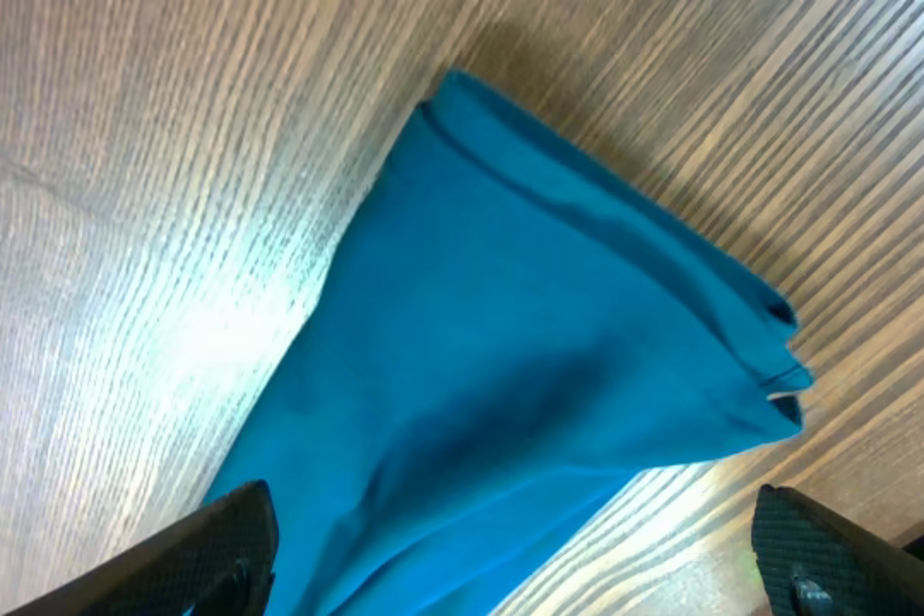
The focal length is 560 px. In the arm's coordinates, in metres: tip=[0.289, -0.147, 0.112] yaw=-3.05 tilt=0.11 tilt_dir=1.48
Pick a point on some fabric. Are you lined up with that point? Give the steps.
Fabric: at (538, 353)
Going straight down, the gripper lands at: (535, 239)
Offset right in the image ≈ 0.002 m
Offset up in the image ≈ -0.048 m
Image right, in the arm's axes = (cos(yaw), sin(yaw)) = (cos(-3.05), sin(-3.05)) = (-0.996, -0.091)
Image up, in the arm's axes = (-sin(yaw), cos(yaw)) = (0.091, -0.996)
Move = offset right * image right + offset up * image up = 0.002 * (-0.996, -0.091) + (-0.048) * (0.091, -0.996) = (-0.006, 0.048) m
New position = tip + move = (0.289, -0.147) + (-0.006, 0.048) = (0.283, -0.099) m
Distance to move = sqrt((-0.006)^2 + 0.048^2) = 0.048 m
Lined up (within 0.02 m)? 0.048 >= 0.02, so no
